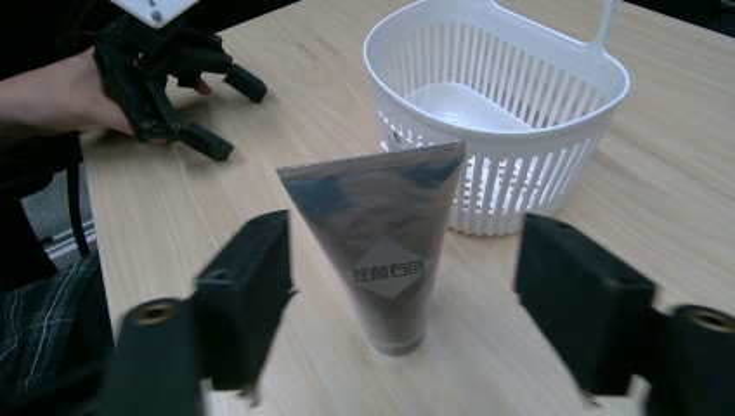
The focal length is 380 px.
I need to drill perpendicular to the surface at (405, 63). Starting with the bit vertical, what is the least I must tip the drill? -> around 88°
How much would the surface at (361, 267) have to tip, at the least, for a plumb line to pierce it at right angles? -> around 81°
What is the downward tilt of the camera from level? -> around 52°
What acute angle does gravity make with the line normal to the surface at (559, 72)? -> around 90°
